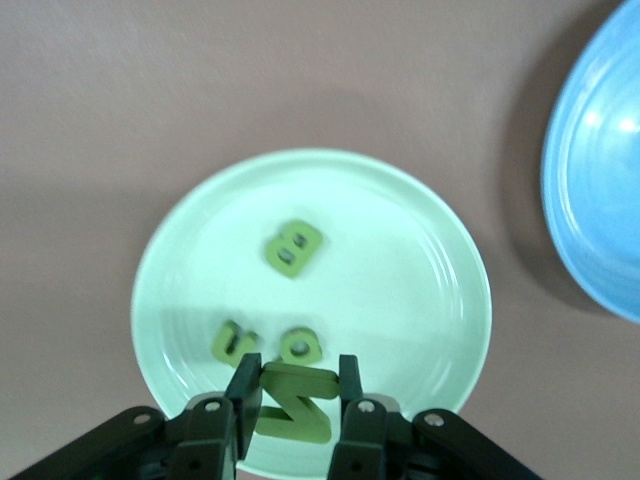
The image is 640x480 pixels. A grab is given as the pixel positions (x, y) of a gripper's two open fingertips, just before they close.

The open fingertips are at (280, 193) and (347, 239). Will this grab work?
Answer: No

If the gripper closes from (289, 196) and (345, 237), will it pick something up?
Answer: No

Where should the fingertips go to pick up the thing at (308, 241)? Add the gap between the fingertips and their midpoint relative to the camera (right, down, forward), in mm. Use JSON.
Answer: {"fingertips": [[259, 222], [325, 268]], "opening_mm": 46, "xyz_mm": [-17, 1, 221]}

